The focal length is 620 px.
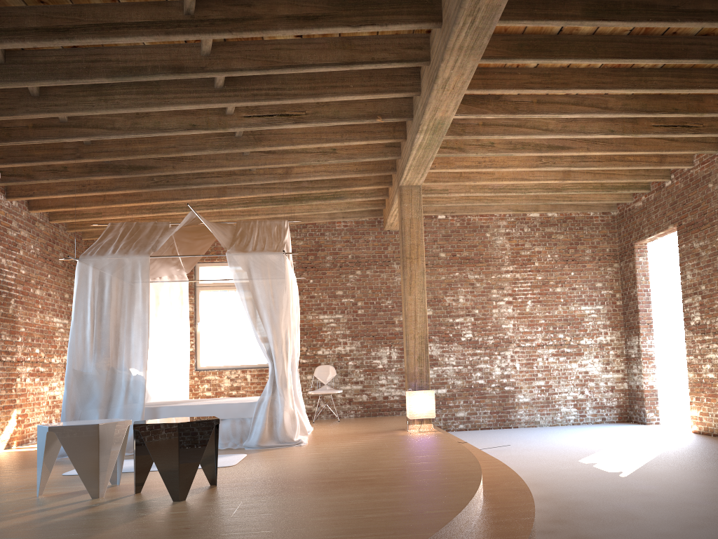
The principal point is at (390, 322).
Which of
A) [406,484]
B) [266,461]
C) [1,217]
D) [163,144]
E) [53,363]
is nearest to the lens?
[406,484]

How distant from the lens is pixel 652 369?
33.4ft

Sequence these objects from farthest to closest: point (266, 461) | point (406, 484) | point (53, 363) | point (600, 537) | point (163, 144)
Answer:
point (53, 363) → point (163, 144) → point (266, 461) → point (406, 484) → point (600, 537)

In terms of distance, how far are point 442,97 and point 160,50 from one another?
7.83 feet

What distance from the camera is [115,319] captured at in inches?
260

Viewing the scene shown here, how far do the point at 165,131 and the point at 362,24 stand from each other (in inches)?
102

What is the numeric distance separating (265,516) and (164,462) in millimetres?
930

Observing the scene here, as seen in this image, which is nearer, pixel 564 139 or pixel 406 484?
pixel 406 484

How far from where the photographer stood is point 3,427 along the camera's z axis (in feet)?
24.6

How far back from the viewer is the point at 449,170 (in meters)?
8.29

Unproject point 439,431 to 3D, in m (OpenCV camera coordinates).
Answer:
(0.60, 1.31, 7.42)

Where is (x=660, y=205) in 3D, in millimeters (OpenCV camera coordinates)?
(4133, -1802, 9474)

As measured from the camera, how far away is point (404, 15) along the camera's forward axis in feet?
15.3

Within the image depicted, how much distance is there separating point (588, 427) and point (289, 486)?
23.7ft

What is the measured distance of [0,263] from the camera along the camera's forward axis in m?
7.55

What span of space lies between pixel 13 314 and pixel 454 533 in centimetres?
703

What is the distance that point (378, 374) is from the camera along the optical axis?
1035 cm

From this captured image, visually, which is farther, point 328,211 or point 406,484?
point 328,211

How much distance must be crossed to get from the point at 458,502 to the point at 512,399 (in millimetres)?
7250

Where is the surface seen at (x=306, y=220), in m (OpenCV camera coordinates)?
(-1.40, -1.73, 10.40)

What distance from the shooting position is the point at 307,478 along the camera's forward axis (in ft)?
14.8

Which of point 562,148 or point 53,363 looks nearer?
point 562,148

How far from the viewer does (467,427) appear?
1041 centimetres
